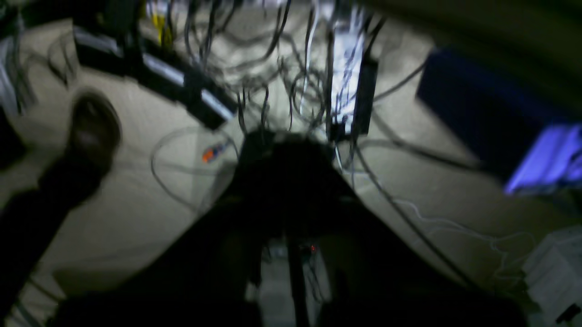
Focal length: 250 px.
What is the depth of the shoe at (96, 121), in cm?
67.3
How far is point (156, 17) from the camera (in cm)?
50.4
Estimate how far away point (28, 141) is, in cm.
66.1
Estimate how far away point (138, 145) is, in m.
0.697
